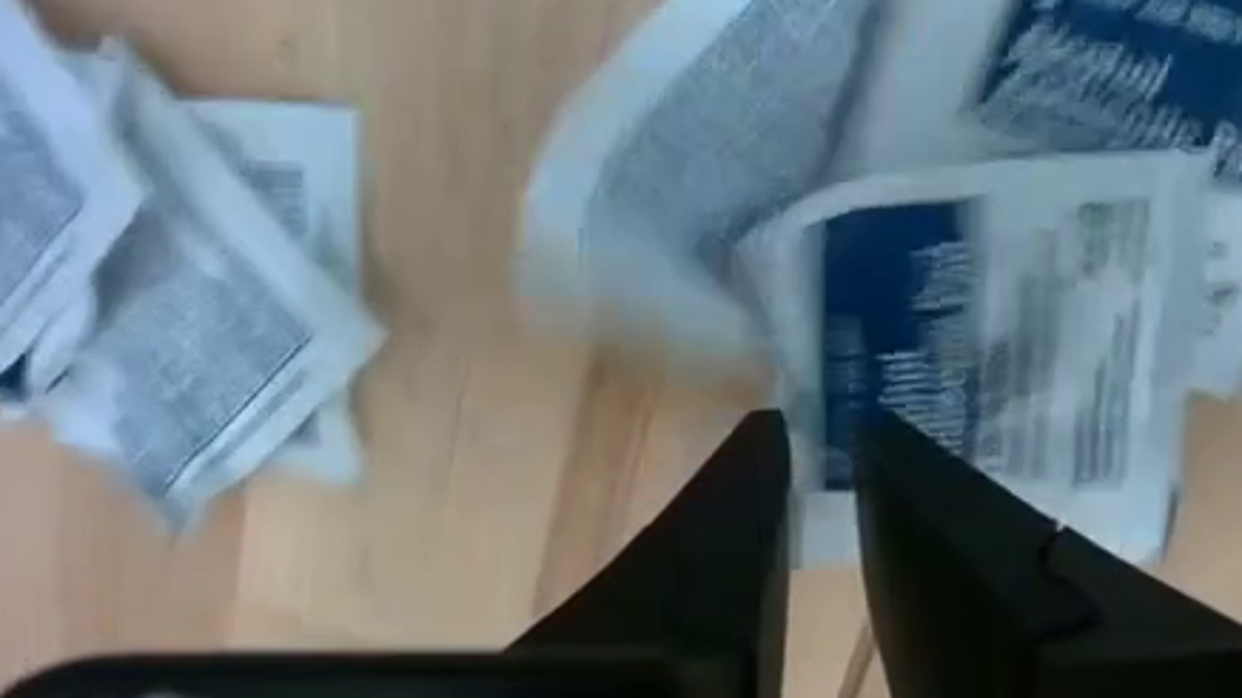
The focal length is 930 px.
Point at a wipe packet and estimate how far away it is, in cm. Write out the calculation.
Pixel: (975, 292)
Opposite edges: (778, 364), (1191, 353)
Span in pixels = √((1191 − 778)² + (364 − 353)²) = 413 px
Real span ≈ 4.7 cm
Distance from the camera = focal length × real span / span in pixels = 930 × 4.7 / 413 = 10.6 cm
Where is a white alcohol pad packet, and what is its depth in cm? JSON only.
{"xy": [1129, 12], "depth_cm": 9.7}
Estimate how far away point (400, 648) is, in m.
0.134
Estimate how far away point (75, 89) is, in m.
0.111
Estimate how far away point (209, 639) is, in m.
0.138
